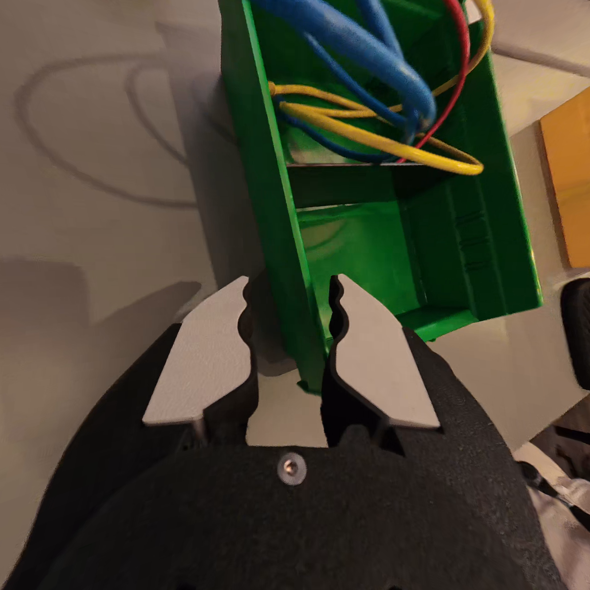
(1) Which is nearer to us in this shot, the point at (443, 225) or the point at (81, 251)? Tell me briefly.
Solution: That would be the point at (81, 251).
(2) Distance from camera to the point at (59, 111): does it exceed 40 centimeters? (yes/no)
Solution: No.
(3) Of the point at (250, 19) and the point at (68, 99), which sits deeper in the scene? Tell me briefly.
Solution: The point at (68, 99) lies farther out.
(4) Which is closer to where the photo was taken from, the point at (438, 251) or the point at (471, 69)? Tell me briefly.
Solution: Going with the point at (471, 69).
(5) How far do you reckon the point at (59, 111) is from the point at (471, 69)? Tell me briefly.
Solution: Just about 32.0 centimeters.
